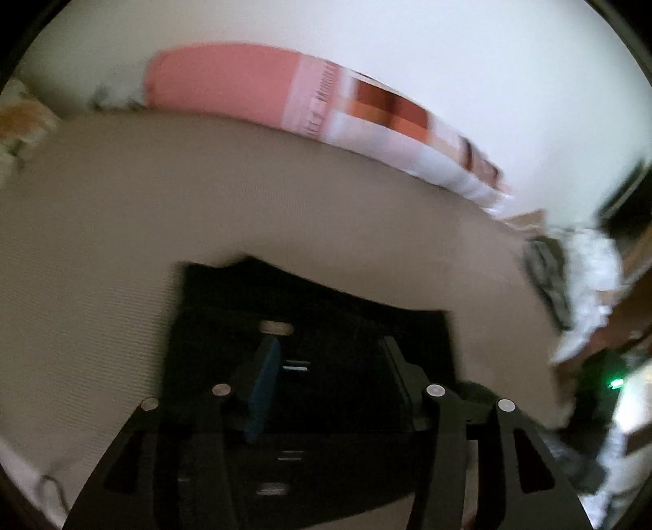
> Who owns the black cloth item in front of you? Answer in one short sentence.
I can't tell from the photo who owns the black cloth item.
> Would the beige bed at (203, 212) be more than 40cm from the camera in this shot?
Nope
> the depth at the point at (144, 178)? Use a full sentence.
From the viewpoint of this photo, the point at (144, 178) is 24.5cm away.
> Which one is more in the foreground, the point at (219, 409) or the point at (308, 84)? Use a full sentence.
Comparing how far the point at (219, 409) and the point at (308, 84) are from the camera, the nearer is the point at (219, 409).
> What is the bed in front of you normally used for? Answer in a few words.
Sleeping or resting on
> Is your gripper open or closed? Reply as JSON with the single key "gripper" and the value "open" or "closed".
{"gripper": "open"}
